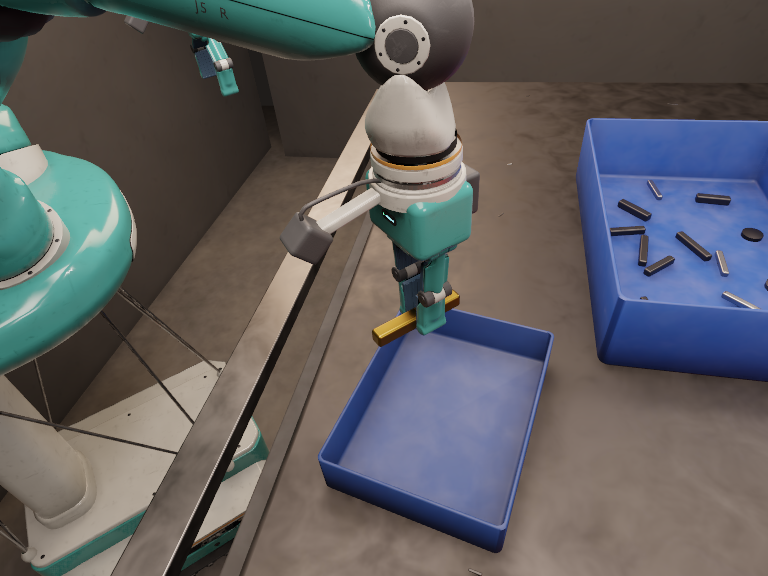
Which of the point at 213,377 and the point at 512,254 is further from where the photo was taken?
the point at 213,377

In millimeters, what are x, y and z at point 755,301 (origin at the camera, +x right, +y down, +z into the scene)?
(526, 19, 717)

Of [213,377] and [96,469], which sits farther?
[213,377]

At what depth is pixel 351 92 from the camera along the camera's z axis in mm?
2435

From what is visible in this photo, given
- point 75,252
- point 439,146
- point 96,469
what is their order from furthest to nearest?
point 96,469 → point 75,252 → point 439,146

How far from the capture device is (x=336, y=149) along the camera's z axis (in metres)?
2.663

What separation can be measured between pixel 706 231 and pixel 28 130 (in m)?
1.635

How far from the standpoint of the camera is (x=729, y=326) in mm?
575

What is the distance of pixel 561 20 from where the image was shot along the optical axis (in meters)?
2.048

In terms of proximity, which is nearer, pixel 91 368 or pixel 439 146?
pixel 439 146

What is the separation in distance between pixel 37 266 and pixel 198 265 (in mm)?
1477

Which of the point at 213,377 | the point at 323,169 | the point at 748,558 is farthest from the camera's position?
the point at 323,169

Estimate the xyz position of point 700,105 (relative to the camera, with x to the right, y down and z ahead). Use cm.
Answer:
(74.1, -42.7, 118.6)

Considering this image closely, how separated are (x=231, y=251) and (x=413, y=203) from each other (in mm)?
1943

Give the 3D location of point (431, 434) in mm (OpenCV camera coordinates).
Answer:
(57, 174, 603)

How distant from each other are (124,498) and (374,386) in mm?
835

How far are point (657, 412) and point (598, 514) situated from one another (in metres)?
0.158

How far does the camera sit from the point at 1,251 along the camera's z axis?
61.6cm

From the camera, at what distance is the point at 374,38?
0.897ft

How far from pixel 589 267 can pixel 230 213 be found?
1938 mm

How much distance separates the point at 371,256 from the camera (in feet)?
2.841

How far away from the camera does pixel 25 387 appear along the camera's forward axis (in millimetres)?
1442

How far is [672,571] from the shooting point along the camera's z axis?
0.481m
